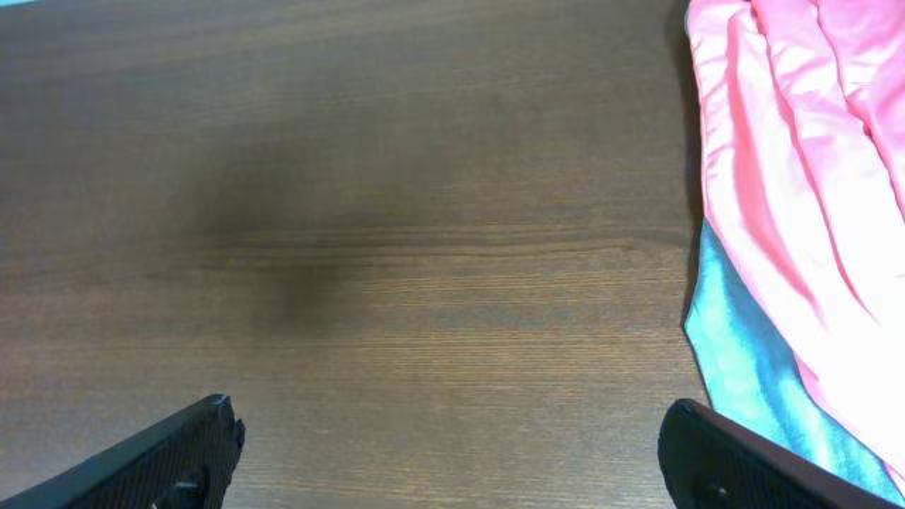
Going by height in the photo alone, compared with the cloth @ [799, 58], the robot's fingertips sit lower.
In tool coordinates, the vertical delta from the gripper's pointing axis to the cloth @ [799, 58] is 6.2 centimeters up.
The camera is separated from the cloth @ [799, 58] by 35.4 centimeters.
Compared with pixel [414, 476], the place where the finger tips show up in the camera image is higher.
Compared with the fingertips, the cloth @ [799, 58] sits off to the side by 27.2 centimeters to the right.
